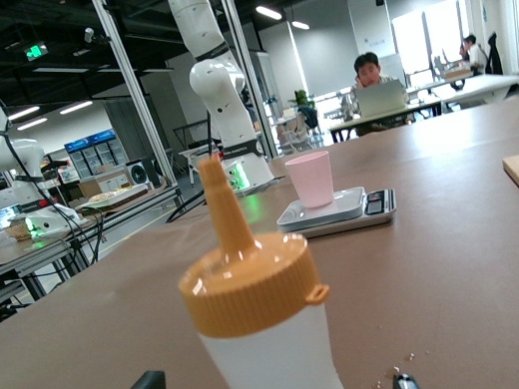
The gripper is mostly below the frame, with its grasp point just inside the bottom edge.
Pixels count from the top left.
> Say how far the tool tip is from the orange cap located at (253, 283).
Around 58 millimetres to the orange cap located at (253, 283).
